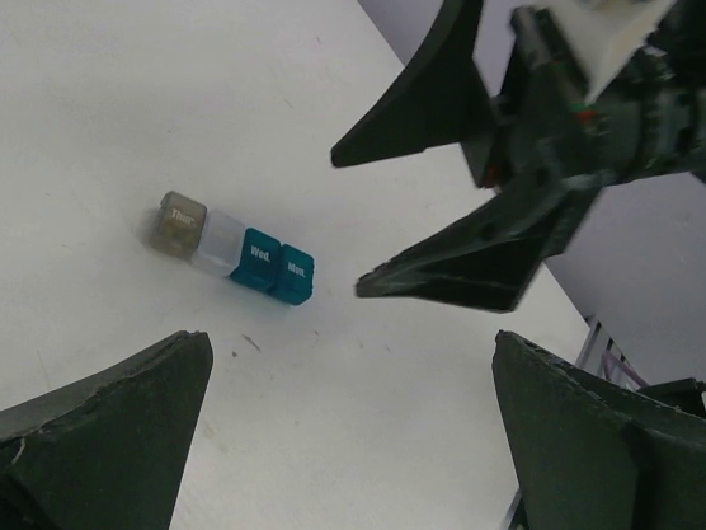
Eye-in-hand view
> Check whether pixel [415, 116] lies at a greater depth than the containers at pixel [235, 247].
nope
